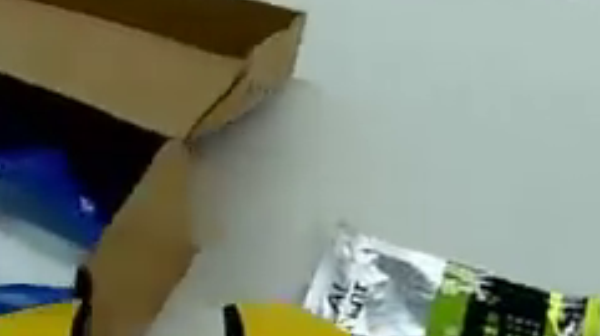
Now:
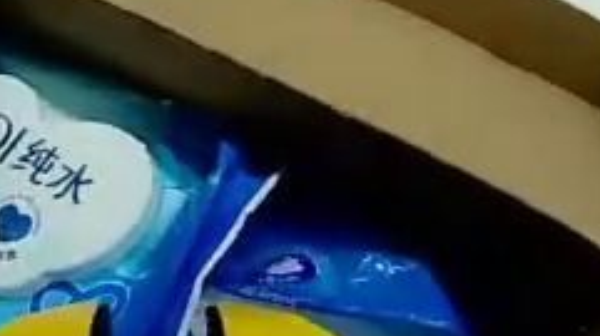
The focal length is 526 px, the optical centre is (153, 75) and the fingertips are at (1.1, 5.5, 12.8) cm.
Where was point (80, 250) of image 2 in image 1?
out of view
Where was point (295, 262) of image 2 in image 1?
out of view
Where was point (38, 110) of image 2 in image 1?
out of view
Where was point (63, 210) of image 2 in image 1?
out of view
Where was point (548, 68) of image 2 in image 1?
[212, 43]
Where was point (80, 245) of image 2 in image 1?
out of view
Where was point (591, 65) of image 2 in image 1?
[249, 35]
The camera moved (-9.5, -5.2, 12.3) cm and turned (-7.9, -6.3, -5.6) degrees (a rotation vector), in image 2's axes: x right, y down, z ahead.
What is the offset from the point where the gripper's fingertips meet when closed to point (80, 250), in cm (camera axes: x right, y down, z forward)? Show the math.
Match in image 1: out of view, so can't triangulate
Depth by eye ≈ 15.6 cm
Right of the camera ≈ -2.3 cm
Down from the camera ≈ 5.4 cm
Offset = (right, down, depth) − fingertips = (-2.3, 5.4, 15.6) − (1.1, 5.5, 12.8) = (-3.4, -0.1, 2.8) cm
Is that point where the fingertips would close? no
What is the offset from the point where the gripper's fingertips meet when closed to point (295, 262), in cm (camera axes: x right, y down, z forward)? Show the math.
Match in image 1: out of view, so can't triangulate
Depth by eye ≈ 14.0 cm
Right of the camera ≈ 4.0 cm
Down from the camera ≈ 5.4 cm
Offset = (right, down, depth) − fingertips = (4.0, 5.4, 14.0) − (1.1, 5.5, 12.8) = (2.9, -0.1, 1.2) cm
Is that point where the fingertips would close? maybe
